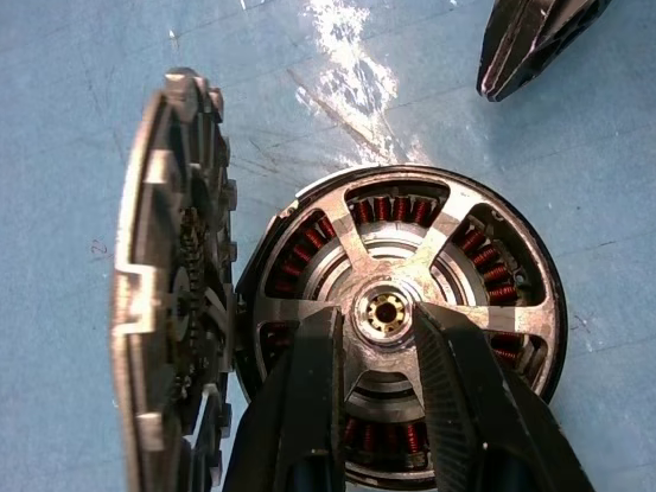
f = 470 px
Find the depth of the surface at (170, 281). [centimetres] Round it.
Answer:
Somewhere near 7 centimetres.
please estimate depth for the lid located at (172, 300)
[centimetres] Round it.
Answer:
I'd say 7 centimetres.
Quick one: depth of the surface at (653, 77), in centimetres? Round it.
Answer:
16 centimetres from the camera.
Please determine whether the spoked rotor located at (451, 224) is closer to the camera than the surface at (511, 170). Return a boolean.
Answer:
True
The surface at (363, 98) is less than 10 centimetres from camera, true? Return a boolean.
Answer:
False
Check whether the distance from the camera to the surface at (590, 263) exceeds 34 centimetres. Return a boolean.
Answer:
False
